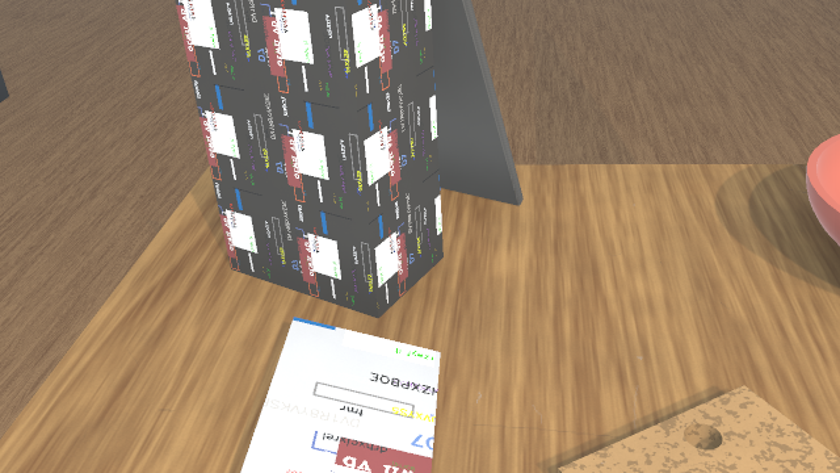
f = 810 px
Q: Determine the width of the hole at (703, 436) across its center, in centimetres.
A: 1.3
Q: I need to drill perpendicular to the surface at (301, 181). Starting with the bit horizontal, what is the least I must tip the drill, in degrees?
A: 0
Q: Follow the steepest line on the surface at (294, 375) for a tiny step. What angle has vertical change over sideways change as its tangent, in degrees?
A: 17
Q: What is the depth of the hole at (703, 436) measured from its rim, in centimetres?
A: 0.8
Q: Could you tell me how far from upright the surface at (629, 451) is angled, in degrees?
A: 90
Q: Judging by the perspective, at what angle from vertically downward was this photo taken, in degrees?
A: 60
